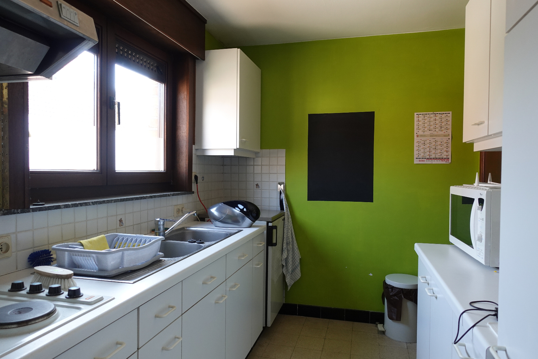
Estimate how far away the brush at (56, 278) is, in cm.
117.9
